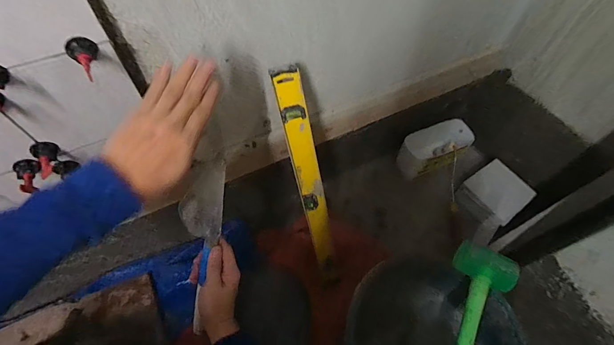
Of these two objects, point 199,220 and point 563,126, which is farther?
point 563,126

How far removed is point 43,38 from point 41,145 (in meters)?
0.170

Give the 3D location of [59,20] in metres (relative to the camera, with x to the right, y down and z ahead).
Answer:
(-0.269, -0.165, 0.354)

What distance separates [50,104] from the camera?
0.422 metres

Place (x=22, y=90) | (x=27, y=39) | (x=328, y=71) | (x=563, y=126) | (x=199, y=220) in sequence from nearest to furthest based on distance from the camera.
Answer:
(x=27, y=39) → (x=22, y=90) → (x=199, y=220) → (x=328, y=71) → (x=563, y=126)

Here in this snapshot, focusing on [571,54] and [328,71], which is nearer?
[328,71]

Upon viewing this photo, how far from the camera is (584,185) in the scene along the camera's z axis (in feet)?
2.426

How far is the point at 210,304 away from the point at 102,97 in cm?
34.7

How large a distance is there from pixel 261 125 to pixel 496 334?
0.602 metres

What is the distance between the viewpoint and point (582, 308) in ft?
2.089

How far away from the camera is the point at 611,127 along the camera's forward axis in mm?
747

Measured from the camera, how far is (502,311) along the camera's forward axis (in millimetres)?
584

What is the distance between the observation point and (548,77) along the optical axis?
0.862 m

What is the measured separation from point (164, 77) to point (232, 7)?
0.152 m

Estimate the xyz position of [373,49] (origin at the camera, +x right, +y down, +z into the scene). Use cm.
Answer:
(13.8, -25.6, 67.7)

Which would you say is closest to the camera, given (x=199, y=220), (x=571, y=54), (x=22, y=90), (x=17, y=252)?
(x=17, y=252)

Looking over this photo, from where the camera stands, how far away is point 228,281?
1.735ft

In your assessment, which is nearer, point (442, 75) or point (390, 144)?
point (442, 75)

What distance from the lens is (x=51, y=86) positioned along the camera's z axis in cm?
40.2

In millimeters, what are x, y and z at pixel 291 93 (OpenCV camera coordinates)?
(-28, -144, 591)

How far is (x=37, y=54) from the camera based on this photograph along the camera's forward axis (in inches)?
14.41

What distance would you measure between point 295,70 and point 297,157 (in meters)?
0.181

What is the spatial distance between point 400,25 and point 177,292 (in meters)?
0.859
